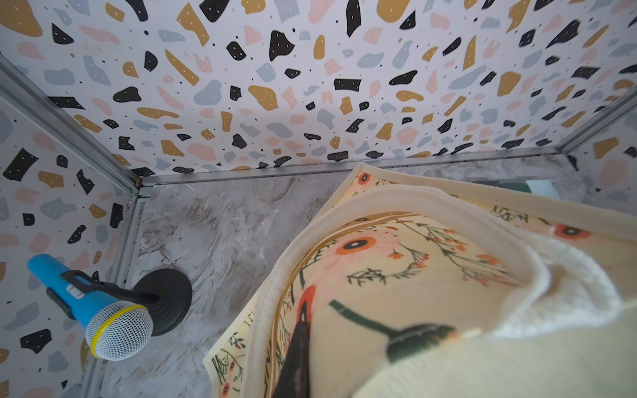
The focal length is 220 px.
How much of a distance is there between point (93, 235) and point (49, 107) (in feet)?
0.75

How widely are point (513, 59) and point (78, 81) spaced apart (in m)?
0.76

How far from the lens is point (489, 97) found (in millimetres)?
488

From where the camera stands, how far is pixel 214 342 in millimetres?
407

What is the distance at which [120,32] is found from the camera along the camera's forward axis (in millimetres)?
309

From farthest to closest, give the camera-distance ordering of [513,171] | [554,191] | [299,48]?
[513,171], [554,191], [299,48]

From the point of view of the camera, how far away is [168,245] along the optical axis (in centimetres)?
47.7

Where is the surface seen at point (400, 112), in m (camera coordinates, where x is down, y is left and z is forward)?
(-0.197, -0.191, 0.494)

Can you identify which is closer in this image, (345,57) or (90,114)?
(345,57)

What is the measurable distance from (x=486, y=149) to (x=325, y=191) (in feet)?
1.60

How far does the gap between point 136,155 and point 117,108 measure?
12.1cm

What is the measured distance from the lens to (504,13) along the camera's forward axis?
35.1 cm

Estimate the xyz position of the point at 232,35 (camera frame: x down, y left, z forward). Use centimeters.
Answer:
(-23.8, 12.2, 33.0)

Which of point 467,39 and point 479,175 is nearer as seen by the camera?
point 467,39

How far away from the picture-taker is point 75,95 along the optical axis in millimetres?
372

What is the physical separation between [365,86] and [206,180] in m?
0.41

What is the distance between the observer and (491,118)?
0.54m

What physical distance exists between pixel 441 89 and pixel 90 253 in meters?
0.78

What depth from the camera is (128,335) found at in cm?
22.7

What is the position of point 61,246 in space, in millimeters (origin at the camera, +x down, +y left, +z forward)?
(64, 455, 399)

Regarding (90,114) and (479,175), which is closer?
(90,114)

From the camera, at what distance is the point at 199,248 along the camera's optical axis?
476 millimetres

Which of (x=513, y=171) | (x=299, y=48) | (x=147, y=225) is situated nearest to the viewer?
(x=299, y=48)
